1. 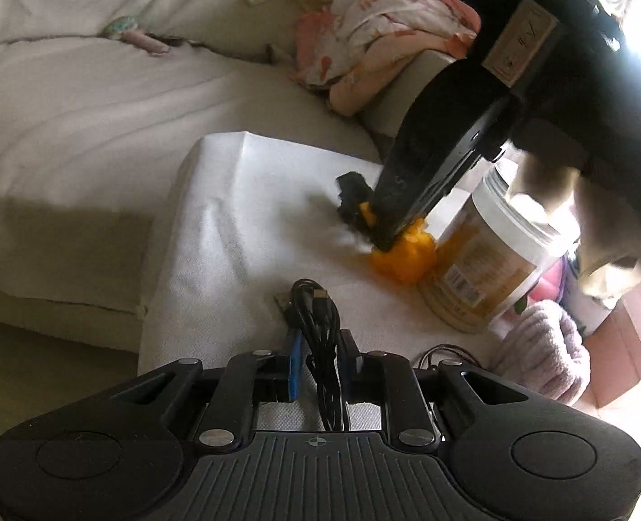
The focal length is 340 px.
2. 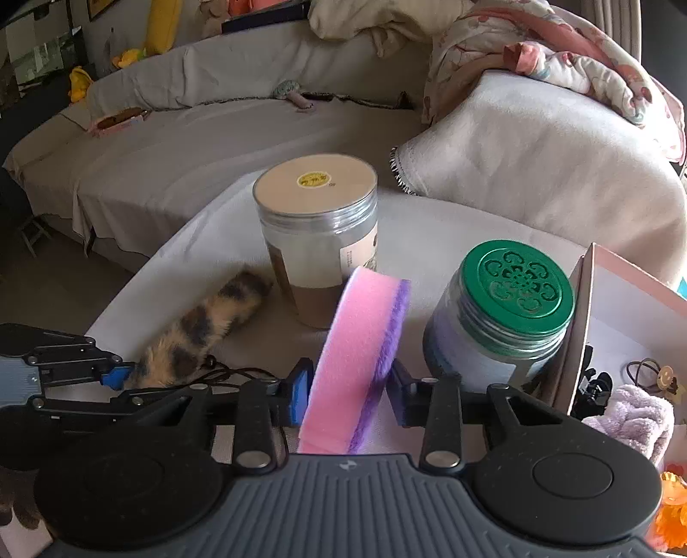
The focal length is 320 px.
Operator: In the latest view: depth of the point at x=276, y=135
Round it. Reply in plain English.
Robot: Depth: 0.64 metres.
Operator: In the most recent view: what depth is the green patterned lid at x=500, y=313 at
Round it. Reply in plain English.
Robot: Around 0.14 metres.
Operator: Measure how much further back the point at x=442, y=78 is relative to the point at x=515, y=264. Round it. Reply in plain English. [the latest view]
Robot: It's 0.33 metres deeper.
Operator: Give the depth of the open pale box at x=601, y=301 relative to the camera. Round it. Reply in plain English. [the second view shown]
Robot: Close to 0.21 metres.
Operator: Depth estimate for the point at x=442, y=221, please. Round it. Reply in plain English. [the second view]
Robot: It's about 0.30 metres away.
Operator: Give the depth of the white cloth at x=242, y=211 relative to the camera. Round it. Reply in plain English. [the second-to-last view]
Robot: Estimated at 0.22 metres.
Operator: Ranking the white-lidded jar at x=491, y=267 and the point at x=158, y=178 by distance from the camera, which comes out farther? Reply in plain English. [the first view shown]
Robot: It's the point at x=158, y=178.
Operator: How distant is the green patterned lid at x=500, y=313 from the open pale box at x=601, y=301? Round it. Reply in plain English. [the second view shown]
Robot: About 0.16 metres apart.
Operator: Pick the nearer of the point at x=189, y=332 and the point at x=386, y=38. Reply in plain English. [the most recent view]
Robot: The point at x=189, y=332.
